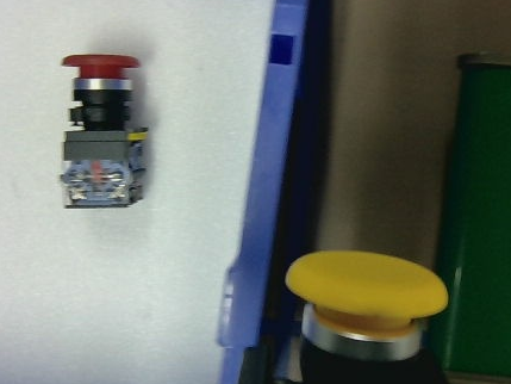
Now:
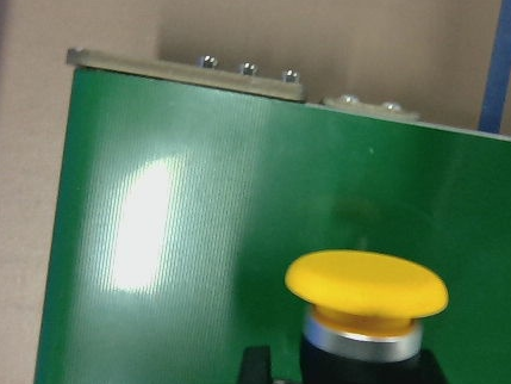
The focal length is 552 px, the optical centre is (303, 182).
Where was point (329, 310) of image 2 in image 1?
moved
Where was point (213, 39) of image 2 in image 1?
[500, 41]
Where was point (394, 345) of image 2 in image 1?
moved
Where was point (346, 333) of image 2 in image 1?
moved
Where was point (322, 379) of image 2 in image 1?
moved
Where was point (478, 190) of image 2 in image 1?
out of view
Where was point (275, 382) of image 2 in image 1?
on the gripper
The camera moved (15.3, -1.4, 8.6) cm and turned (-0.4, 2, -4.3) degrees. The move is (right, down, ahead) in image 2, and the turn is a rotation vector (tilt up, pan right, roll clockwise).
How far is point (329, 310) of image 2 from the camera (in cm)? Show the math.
Same point in image 1: it moved, so can't triangulate
Estimated depth ≈ 14.2 cm
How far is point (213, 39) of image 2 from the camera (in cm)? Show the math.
Same point in image 1: (500, 41)
Lens distortion: small
Corrected for the turn = (500, 41) rotated by (0.4, -2, 4.3) degrees = (489, 53)
Parallax in x = 489 − 213 = 276 px
Pixels from centre = 489 − 303 = 186 px
Depth = (focal length × move right − pixels from centre × move ahead) ÷ parallax = (552 × 15.3 − 186 × 8.6) ÷ 276 = (8445.6 − 1599.6) ÷ 276 = 6846 ÷ 276 = 24.8 cm
